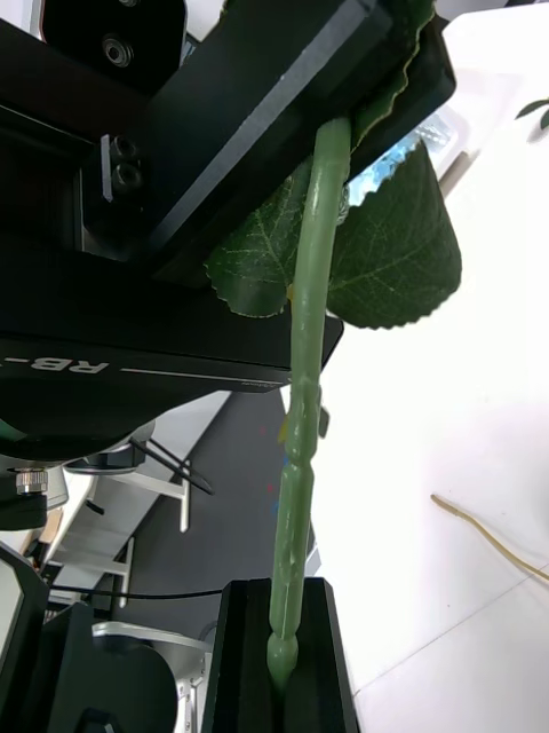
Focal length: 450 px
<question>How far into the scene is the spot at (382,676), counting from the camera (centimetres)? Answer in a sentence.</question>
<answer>The estimated depth of the spot at (382,676) from the camera is 45.3 centimetres.</answer>
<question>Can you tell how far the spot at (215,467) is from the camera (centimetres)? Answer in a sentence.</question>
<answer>The distance from the camera to the spot at (215,467) is 303.6 centimetres.</answer>
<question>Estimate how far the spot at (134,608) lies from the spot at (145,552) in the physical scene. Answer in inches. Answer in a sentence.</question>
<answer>Measured in 3D, the distance from the spot at (145,552) to the spot at (134,608) is 16.4 inches.</answer>
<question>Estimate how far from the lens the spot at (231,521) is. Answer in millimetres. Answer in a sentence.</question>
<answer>Along the camera's viewing axis, the spot at (231,521) is 2546 millimetres out.</answer>
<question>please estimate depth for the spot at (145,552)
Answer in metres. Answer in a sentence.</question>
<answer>The distance between the lens and the spot at (145,552) is 3.643 metres.</answer>
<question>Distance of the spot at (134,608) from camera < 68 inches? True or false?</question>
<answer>false</answer>
